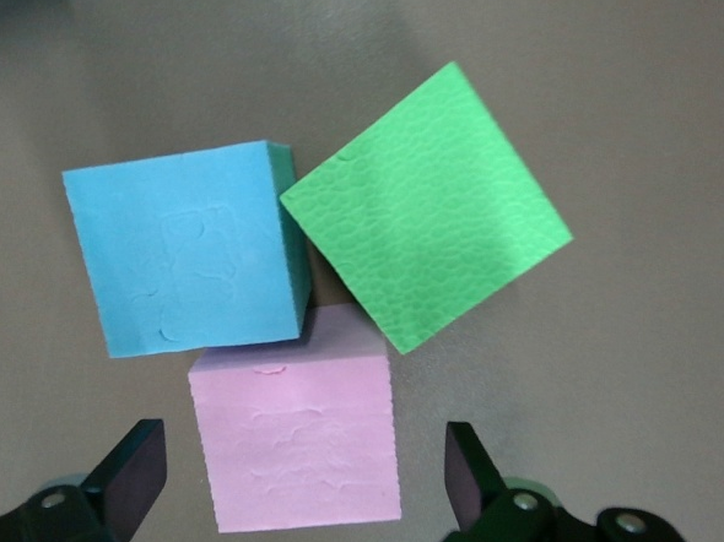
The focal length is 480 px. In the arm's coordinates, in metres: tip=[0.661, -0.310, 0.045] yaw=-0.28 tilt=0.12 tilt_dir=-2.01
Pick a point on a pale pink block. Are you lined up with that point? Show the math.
Pale pink block: pixel (297, 419)
Where the gripper would land: (305, 448)
Offset right in the image ≈ -0.002 m
Offset up in the image ≈ 0.016 m
Image right, in the arm's axes = (cos(yaw), sin(yaw)) = (cos(-0.28), sin(-0.28)) = (0.961, -0.276)
Image up, in the arm's axes = (-sin(yaw), cos(yaw)) = (0.276, 0.961)
Move = offset right · image right + offset up · image up = -0.002 · (0.961, -0.276) + 0.016 · (0.276, 0.961) = (0.002, 0.016) m
Goal = tip + move = (0.661, -0.310) + (0.002, 0.016) = (0.663, -0.294) m
Length of the move = √(0.002² + 0.016²) = 0.016 m
Lined up (within 0.02 m)? 0.016 < 0.02, so yes
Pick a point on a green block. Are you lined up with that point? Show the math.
Green block: pixel (427, 213)
Where the gripper would land: (305, 448)
Offset right in the image ≈ 0.038 m
Offset up in the image ≈ 0.082 m
Image right, in the arm's axes = (cos(yaw), sin(yaw)) = (cos(-0.28), sin(-0.28)) = (0.961, -0.276)
Image up, in the arm's axes = (-sin(yaw), cos(yaw)) = (0.276, 0.961)
Move = offset right · image right + offset up · image up = 0.038 · (0.961, -0.276) + 0.082 · (0.276, 0.961) = (0.059, 0.068) m
Goal = tip + move = (0.661, -0.310) + (0.059, 0.068) = (0.720, -0.242) m
Length of the move = √(0.059² + 0.068²) = 0.090 m
Lined up (within 0.02 m)? 0.090 ≥ 0.02, so no
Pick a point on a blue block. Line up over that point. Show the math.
Blue block: pixel (193, 248)
Where the gripper would land: (305, 448)
Offset right in the image ≈ -0.030 m
Offset up in the image ≈ 0.072 m
Image right, in the arm's axes = (cos(yaw), sin(yaw)) = (cos(-0.28), sin(-0.28)) = (0.961, -0.276)
Image up, in the arm's axes = (-sin(yaw), cos(yaw)) = (0.276, 0.961)
Move = offset right · image right + offset up · image up = -0.030 · (0.961, -0.276) + 0.072 · (0.276, 0.961) = (-0.009, 0.077) m
Goal = tip + move = (0.661, -0.310) + (-0.009, 0.077) = (0.652, -0.233) m
Length of the move = √((-0.009)² + 0.077²) = 0.078 m
Already lined up (within 0.02 m)? 0.078 ≥ 0.02, so no
